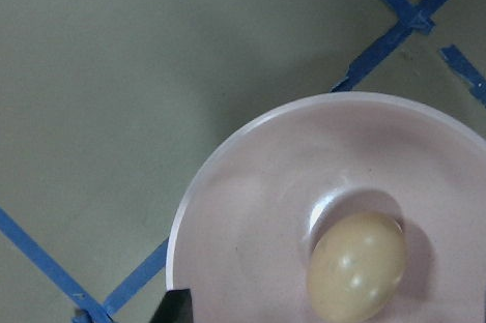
[request] Are the gripper fingertips closer than 2 in to the egg at pixel (355, 268)? Yes or no?
[reply] no
[request] Relative move from jaws to the round pink bowl at pixel (323, 157)?
[reply] To get to the round pink bowl at pixel (323, 157): 0.0 in to the left, 1.3 in up and 3.4 in forward.
